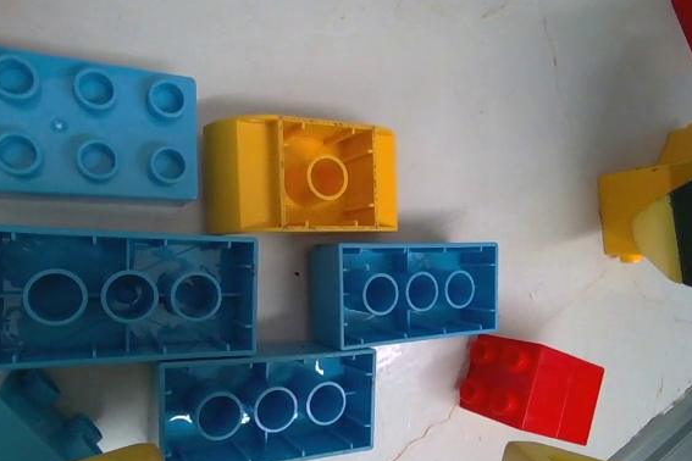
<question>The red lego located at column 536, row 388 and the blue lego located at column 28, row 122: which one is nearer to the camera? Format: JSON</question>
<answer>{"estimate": "blue lego"}</answer>
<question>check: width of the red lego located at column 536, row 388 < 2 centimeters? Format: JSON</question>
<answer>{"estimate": false}</answer>
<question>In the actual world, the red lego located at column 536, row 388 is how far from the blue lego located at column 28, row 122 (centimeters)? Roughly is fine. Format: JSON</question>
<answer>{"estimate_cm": 17}</answer>
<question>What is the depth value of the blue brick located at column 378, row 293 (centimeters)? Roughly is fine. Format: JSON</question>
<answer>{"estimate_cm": 15}</answer>
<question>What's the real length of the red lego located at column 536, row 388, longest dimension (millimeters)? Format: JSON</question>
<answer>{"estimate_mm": 49}</answer>
